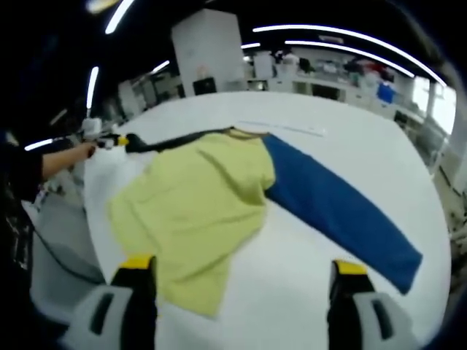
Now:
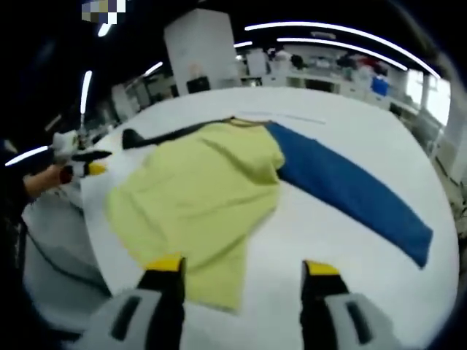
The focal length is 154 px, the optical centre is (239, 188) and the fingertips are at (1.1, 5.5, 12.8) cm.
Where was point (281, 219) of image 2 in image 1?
[264, 240]
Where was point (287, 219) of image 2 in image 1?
[270, 240]
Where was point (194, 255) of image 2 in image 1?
[184, 267]
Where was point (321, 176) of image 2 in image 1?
[310, 197]
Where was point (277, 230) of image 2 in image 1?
[259, 250]
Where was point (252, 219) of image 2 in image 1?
[237, 239]
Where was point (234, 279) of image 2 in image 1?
[216, 291]
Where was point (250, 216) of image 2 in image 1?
[235, 236]
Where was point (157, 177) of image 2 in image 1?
[156, 187]
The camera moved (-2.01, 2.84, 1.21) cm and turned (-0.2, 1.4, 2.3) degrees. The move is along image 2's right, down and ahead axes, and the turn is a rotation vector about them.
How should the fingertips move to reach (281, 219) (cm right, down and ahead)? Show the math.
Match in image 1: (264, 240)
Lens distortion: small
Corrected for the turn = (264, 240) rotated by (0.2, -1.4, -2.3) degrees = (262, 238)
Parallax in x = 262 - 281 = -19 px
Pixels from centre = 262 - 239 = 23 px
Depth = (focal length × move right - pixels from centre × move ahead) / parallax = (154 × (-2.01) - 23 × 1.21) / (-19) = (-309.54 - 27.83) / (-19) = -337.37 / (-19) = 17.8 cm
Right of the camera ≈ 5.0 cm
Down from the camera ≈ 3.7 cm
From the fingertips = (right, down, depth) - fingertips = (5.0, 3.7, 17.8) - (1.1, 5.5, 12.8) = (3.9, -1.8, 5.0) cm
Between the fingers? no
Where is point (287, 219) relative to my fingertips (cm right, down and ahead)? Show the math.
Match in image 1: (270, 240)
Lens distortion: small
Corrected for the turn = (270, 240) rotated by (0.2, -1.4, -2.3) degrees = (268, 238)
Parallax in x = 268 - 287 = -19 px
Pixels from centre = 268 - 239 = 29 px
Depth = (focal length × move right - pixels from centre × move ahead) / parallax = (154 × (-2.01) - 29 × 1.21) / (-19) = (-309.54 - 35.09) / (-19) = -344.63 / (-19) = 18.1 cm
Right of the camera ≈ 6.0 cm
Down from the camera ≈ 3.8 cm
From the fingertips = (right, down, depth) - fingertips = (6.0, 3.8, 18.1) - (1.1, 5.5, 12.8) = (4.9, -1.7, 5.3) cm
Between the fingers? no
